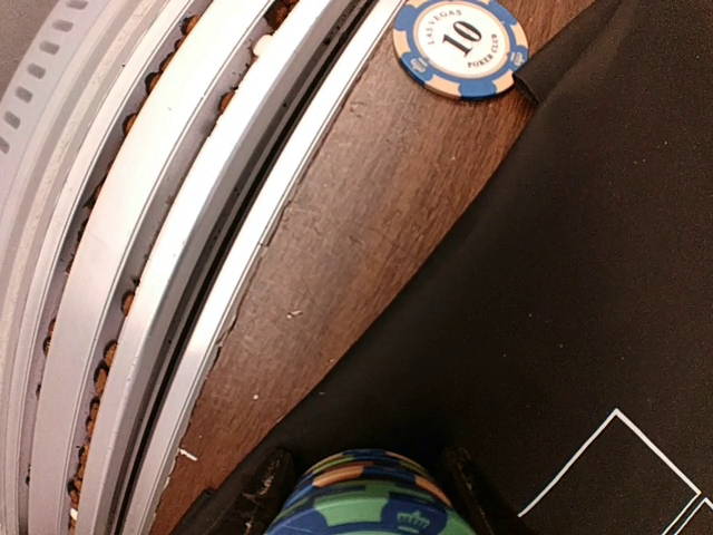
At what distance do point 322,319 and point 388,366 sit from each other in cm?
2.0

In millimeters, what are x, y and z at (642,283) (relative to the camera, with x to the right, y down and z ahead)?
(79, 5, 86)

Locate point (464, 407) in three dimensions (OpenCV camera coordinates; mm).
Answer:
(26, 36, 89)

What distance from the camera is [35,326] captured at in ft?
0.331

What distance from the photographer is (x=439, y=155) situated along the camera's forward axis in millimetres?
94

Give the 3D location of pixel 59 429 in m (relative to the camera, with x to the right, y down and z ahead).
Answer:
(-0.113, 0.062, 0.101)

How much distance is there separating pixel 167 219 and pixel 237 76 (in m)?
0.048

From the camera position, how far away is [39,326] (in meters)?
0.103

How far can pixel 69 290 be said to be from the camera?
100 millimetres

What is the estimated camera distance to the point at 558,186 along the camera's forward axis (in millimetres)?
86

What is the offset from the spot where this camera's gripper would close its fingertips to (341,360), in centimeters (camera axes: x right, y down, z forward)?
(-0.7, -3.1, 0.0)

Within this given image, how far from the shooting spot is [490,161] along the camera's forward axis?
0.094 m

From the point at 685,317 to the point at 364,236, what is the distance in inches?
3.97

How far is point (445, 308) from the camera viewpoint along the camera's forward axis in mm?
88

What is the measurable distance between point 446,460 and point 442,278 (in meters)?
0.046

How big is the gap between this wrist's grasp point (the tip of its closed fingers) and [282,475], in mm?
24

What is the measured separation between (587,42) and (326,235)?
95mm

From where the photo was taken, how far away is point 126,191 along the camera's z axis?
9.9 cm

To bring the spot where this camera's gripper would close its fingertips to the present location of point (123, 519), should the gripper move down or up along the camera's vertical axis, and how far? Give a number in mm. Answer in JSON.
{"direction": "down", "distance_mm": 42}

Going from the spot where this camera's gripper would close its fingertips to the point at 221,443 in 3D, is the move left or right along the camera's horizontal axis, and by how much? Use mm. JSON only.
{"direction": "left", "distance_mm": 43}

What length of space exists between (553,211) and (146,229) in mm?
113

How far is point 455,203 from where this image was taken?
0.094 meters
